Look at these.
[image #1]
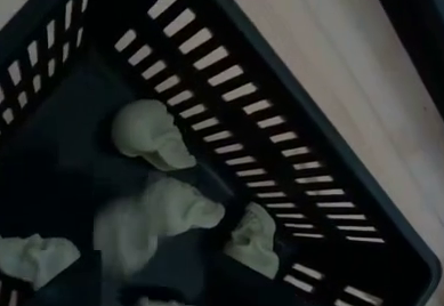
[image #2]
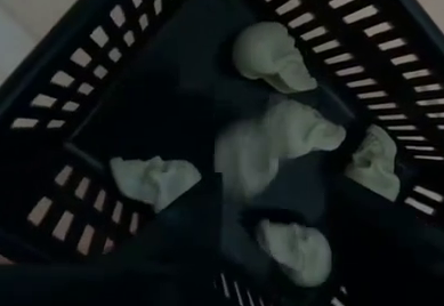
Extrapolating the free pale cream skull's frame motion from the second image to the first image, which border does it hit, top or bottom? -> bottom
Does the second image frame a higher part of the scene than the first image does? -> no
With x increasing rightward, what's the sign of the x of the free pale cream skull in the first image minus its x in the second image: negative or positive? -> negative
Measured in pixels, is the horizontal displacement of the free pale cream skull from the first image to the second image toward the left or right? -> right
